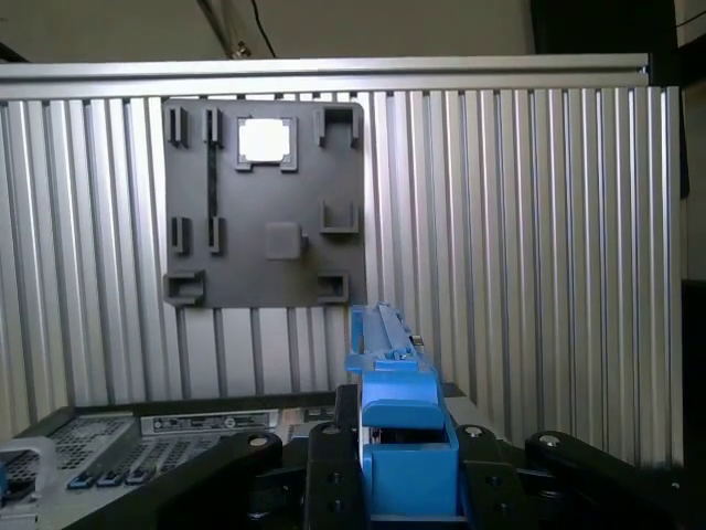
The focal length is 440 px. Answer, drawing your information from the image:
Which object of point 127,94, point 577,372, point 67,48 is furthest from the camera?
point 67,48

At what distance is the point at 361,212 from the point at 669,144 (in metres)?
0.374

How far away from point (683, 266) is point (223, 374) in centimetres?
147.6

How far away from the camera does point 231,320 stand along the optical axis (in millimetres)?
472

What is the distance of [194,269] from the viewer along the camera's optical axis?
0.456 metres

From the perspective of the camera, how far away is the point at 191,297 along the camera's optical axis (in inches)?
16.94

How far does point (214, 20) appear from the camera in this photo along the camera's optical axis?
750 millimetres

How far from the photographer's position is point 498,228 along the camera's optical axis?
0.490 m

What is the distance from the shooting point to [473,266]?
0.489 metres

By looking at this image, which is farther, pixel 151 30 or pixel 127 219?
pixel 151 30

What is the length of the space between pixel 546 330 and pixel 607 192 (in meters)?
0.174

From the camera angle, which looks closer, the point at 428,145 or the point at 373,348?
the point at 373,348

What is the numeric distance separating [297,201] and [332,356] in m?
0.171

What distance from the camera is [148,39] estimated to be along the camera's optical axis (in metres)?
1.235

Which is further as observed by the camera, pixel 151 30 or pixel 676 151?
pixel 151 30

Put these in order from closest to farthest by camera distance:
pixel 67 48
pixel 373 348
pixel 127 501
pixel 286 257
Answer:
pixel 127 501 → pixel 373 348 → pixel 286 257 → pixel 67 48

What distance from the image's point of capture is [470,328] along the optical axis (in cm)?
49.1

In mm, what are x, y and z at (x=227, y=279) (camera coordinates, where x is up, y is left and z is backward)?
(-9, 132, -463)

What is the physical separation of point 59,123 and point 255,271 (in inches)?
10.10

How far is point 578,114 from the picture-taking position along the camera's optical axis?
495 mm

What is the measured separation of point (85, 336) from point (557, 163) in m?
0.553

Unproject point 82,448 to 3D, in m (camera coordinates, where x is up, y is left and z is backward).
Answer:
(-0.155, 0.236, -0.378)

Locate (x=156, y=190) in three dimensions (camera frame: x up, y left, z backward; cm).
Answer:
(8.6, 20.8, -46.1)
